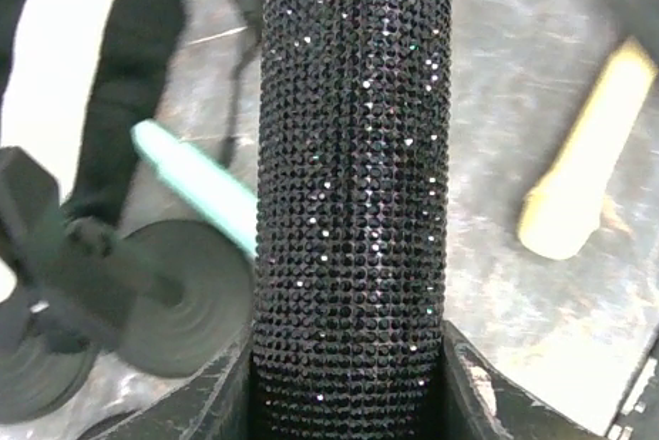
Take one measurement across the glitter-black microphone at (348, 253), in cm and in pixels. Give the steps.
Real span ~ 3.6 cm
Opposite edges: (258, 252), (444, 256)
Span in pixels = sqrt((444 - 258)**2 + (256 - 252)**2) = 186 px
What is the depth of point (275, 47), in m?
0.117
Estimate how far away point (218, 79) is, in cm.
46.1
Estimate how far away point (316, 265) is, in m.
0.111
